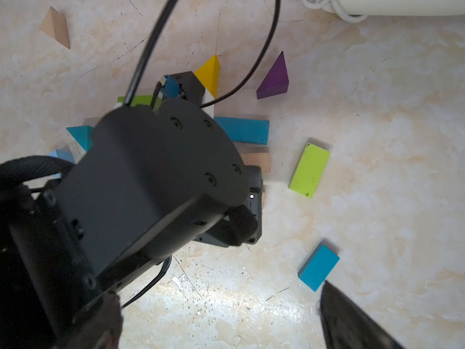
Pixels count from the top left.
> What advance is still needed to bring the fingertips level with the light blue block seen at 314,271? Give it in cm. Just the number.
14.4
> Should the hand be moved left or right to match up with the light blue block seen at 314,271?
right
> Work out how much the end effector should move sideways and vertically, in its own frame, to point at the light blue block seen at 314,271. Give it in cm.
11.4 to the right / 14.4 down
